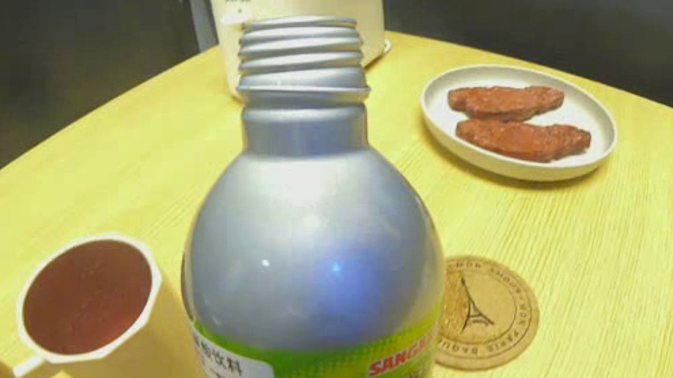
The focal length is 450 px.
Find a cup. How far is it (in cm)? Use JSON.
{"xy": [99, 318], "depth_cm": 25.1}
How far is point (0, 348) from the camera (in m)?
0.289
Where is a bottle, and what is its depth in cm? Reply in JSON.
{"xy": [310, 264], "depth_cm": 7.9}
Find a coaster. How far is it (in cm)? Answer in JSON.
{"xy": [492, 305], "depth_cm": 25.9}
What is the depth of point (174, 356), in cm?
19.4
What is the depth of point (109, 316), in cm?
25.9
